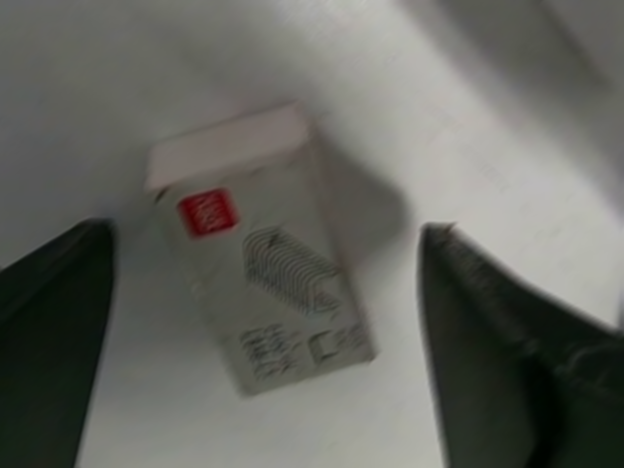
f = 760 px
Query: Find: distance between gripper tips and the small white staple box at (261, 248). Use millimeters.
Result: Roughly 11 mm
